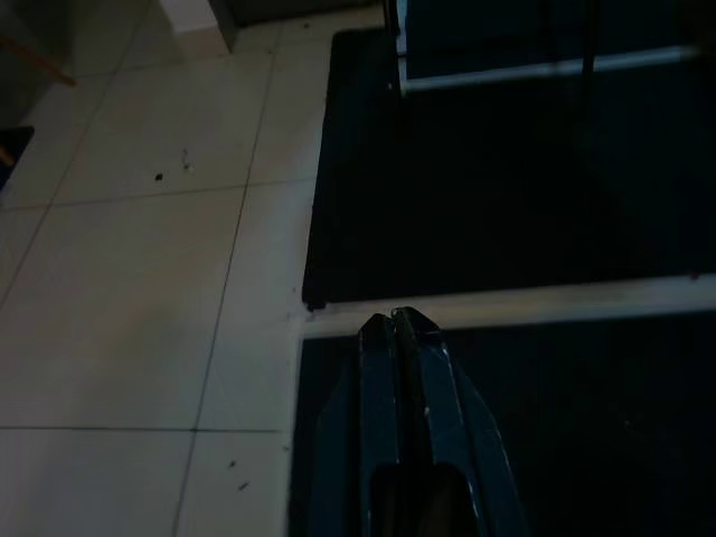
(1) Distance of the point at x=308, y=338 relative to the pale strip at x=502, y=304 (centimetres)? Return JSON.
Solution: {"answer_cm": 35}
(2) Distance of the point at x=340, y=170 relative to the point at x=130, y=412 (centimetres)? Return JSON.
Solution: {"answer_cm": 64}
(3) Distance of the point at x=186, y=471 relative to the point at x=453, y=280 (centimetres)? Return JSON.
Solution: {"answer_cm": 57}
